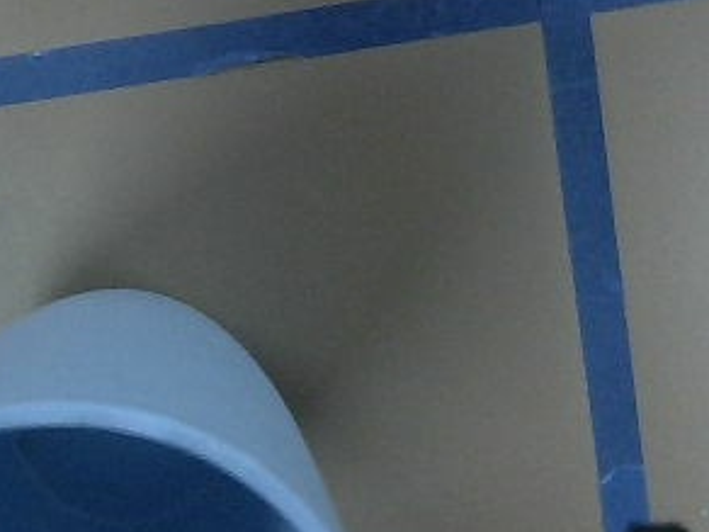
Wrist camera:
So how far away from us is pixel (x=644, y=392) in this picture?
Answer: 24.8 centimeters.
What's the 3D distance pixel (x=416, y=399) to pixel (x=651, y=61)?
Answer: 8.4 centimeters.
What's the distance from my viewpoint to pixel (x=362, y=273)?
Answer: 23.5 centimeters.
how far between pixel (x=392, y=397) and pixel (x=494, y=307)
Answer: 2.8 centimeters.
Let me know whether pixel (x=416, y=399) is farther from the camera than 10 centimeters.
Answer: Yes.
